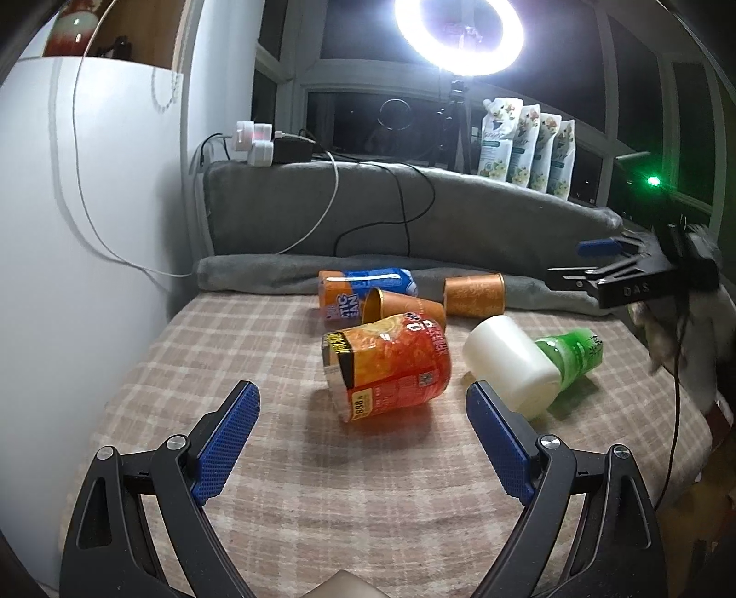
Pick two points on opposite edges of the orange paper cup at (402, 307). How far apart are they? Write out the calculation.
Actual size ≈ 9.6 cm
Opposite edges: (364, 305), (444, 311)
Size in pixels = √((444 − 364)² + (311 − 305)²) = 80 px
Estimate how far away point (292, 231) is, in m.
0.442
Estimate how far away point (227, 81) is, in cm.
42.2
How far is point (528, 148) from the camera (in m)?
0.502
